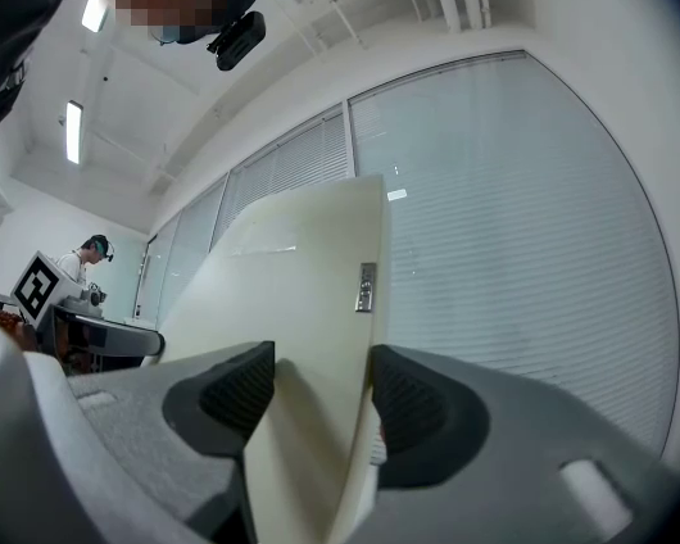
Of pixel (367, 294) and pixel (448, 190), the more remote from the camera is pixel (448, 190).
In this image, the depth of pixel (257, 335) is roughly twelve centimetres.
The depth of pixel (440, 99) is sixty-six centimetres.
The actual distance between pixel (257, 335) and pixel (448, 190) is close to seventy centimetres.
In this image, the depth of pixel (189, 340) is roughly thirteen centimetres.
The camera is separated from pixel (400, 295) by fifty-nine centimetres.
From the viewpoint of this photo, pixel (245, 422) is seven centimetres away.
